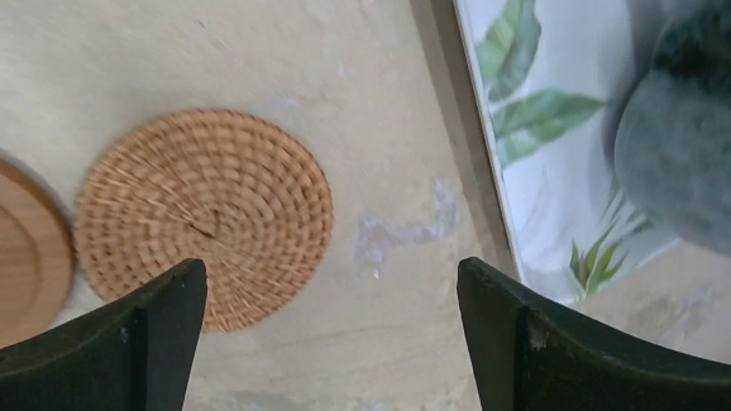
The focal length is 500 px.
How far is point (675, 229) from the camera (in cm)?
21.7
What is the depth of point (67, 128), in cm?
16.4
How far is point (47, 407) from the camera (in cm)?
6.8
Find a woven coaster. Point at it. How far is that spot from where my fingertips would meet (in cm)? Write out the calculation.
Where the fingertips would meet: pixel (330, 267), depth ~ 15.0 cm
Woven coaster: pixel (215, 187), depth ~ 18.7 cm
Ahead = object depth - fingertip depth = 18.7 - 15.0 = 3.7 cm
Right of the fingertips ~ -4.4 cm
Down from the fingertips ~ -2.6 cm
Total distance = sqrt(ahead**2 + right**2 + down**2) = sqrt(3.7**2 + (-4.4)**2 + (-2.6)**2) = 6.3 cm
